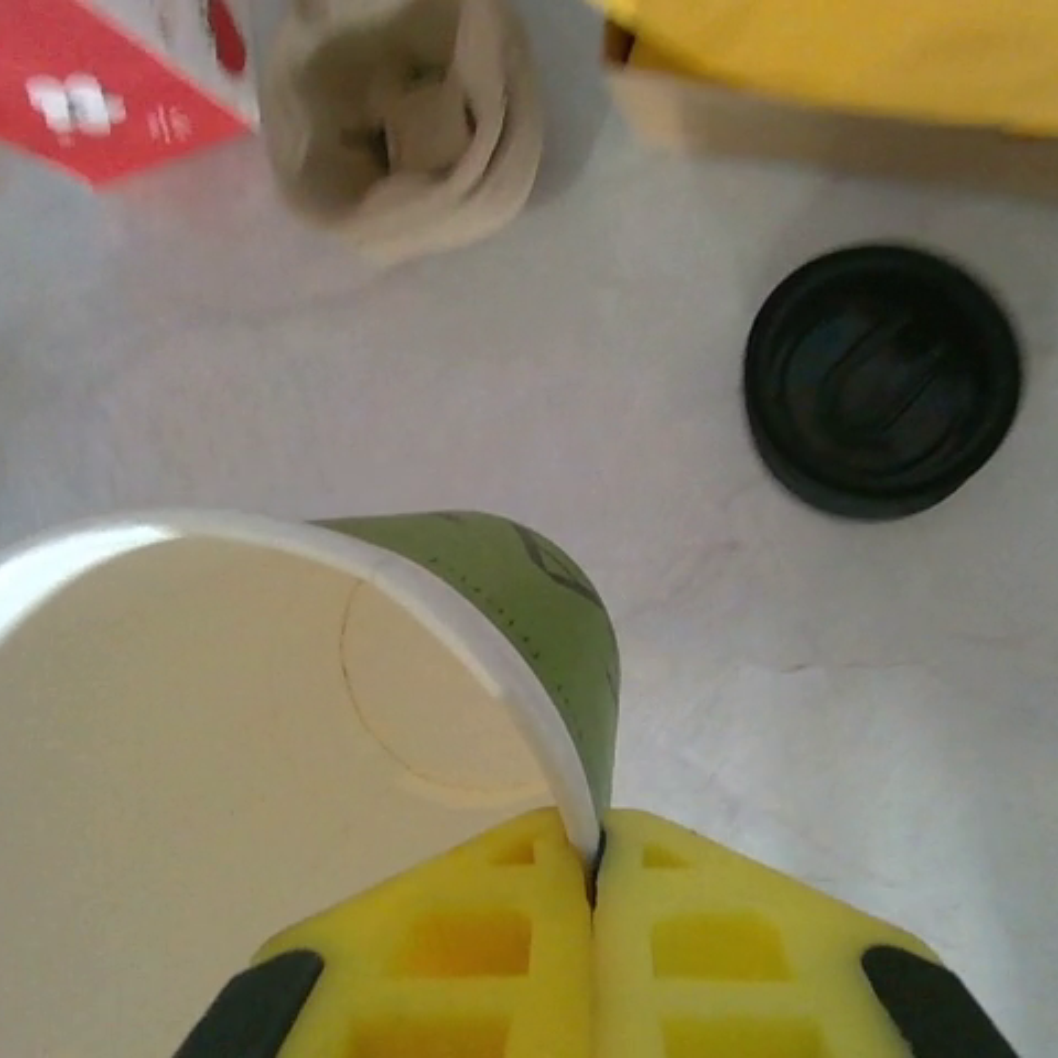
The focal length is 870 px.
If someone viewed this photo upside down, would the cup look higher than the black lid to them?

Yes.

If the camera photo were rotated 180 degrees, which side of the black lid would the cup appear on: right or left?

Right.

If you number the objects in this photo along a horizontal line so that the cup gets a smaller number than the black lid, do you start counting from the right or left?

Left.

If a robot cleared objects in order of distance from the camera, nearest first, would the cup be cleared before the black lid?

Yes.

